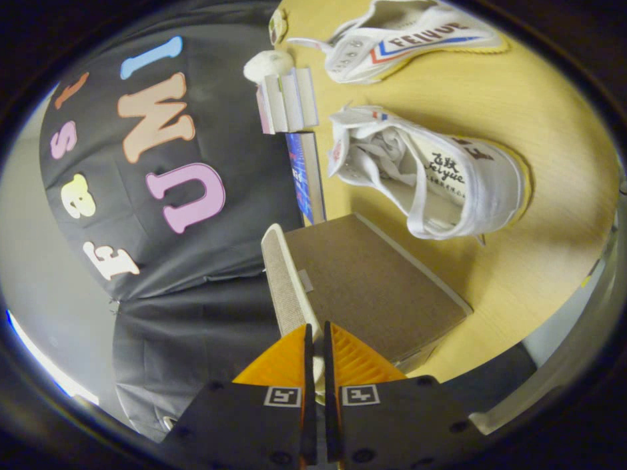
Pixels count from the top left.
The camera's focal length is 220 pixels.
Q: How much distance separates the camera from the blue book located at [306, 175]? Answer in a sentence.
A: I'd say 20.6 inches.
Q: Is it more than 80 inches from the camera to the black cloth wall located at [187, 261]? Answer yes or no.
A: no
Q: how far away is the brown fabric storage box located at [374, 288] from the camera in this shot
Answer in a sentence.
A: Its depth is about 8.4 inches.
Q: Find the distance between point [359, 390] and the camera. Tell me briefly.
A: Estimated at 2.4 inches.
